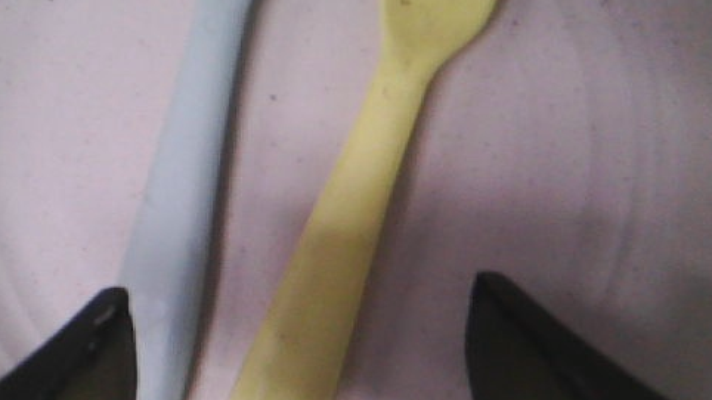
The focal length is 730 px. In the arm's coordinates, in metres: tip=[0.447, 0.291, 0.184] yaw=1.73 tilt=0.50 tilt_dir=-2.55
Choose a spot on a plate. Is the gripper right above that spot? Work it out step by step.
Plate: at (588, 161)
Spot straight below the gripper: (354, 302)
Offset right in the picture ~ 0.049 m
Offset up in the picture ~ 0.029 m
Picture right, in the arm's axes = (cos(yaw), sin(yaw)) = (cos(1.73), sin(1.73)) = (-0.159, 0.987)
Picture up, in the arm's axes = (-sin(yaw), cos(yaw)) = (-0.987, -0.159)
Move = offset right * picture right + offset up * picture up = 0.049 * (-0.159, 0.987) + 0.029 * (-0.987, -0.159) = (-0.036, 0.044) m
Target = tip + move = (0.447, 0.291) + (-0.036, 0.044) = (0.411, 0.335) m
Distance to move = sqrt((-0.036)**2 + 0.044**2) = 0.057 m
Lined up (within 0.02 m)? 0.057 >= 0.02, so no
